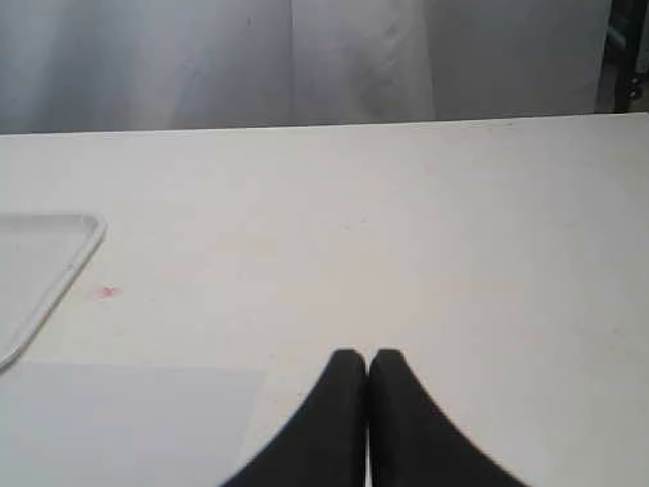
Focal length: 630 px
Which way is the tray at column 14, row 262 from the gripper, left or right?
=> I'd say left.
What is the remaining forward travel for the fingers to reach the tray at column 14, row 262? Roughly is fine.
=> Roughly 0.34 m ahead of the tips.
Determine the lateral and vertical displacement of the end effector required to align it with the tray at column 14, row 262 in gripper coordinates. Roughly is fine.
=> Shift 0.25 m to the left and 0.10 m down.
